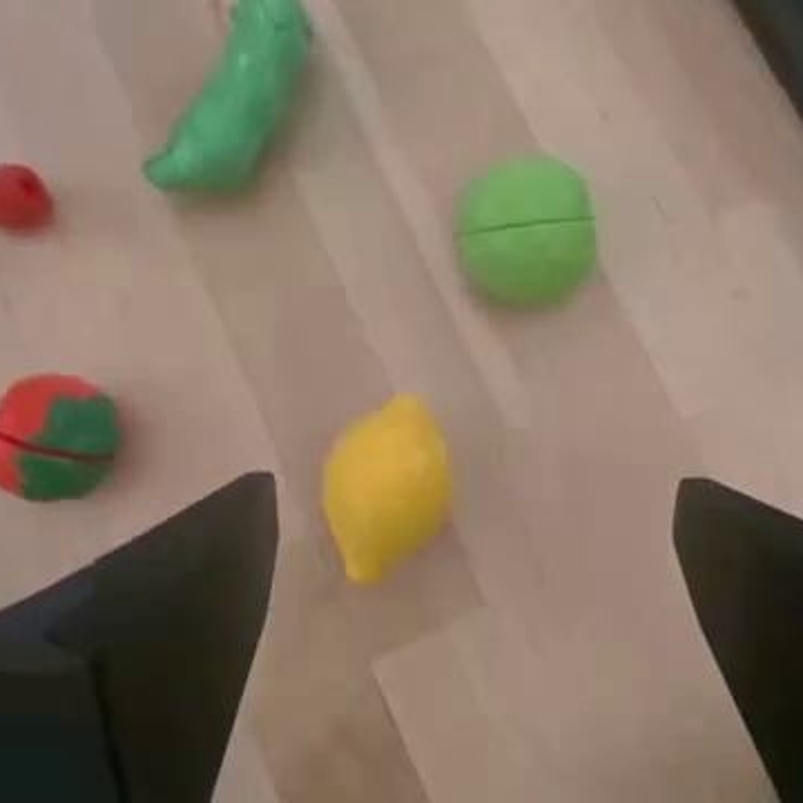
How far left/right must the TCP travel to sit in line with the yellow lemon in inches? Looks like 0.8 inches left.
Determine the axial distance between the fingertips and the yellow lemon. I need it in inches. 4.1 inches in the pointing direction.
